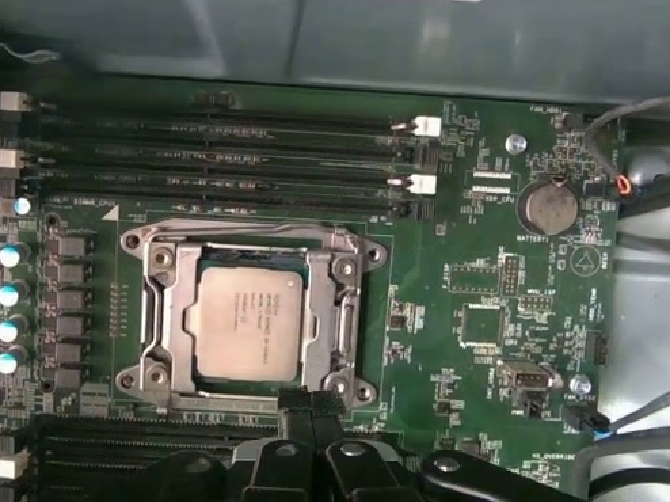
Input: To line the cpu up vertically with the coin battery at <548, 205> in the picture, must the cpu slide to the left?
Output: No
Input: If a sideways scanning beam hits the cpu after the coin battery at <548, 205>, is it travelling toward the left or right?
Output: Left
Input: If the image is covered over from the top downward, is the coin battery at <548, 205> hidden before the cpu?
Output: Yes
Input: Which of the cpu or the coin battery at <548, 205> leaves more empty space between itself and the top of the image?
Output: The cpu
